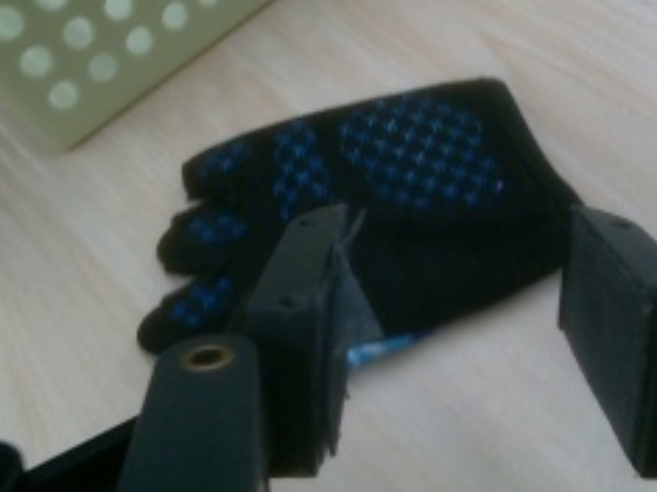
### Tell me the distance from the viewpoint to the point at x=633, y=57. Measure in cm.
about 20 cm

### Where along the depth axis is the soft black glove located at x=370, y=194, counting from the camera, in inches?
about 7 in

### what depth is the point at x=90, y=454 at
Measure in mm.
about 67 mm

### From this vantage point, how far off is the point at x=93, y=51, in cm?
about 20 cm

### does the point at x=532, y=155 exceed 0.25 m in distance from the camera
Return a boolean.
false

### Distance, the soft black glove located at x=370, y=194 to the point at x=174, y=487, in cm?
about 14 cm

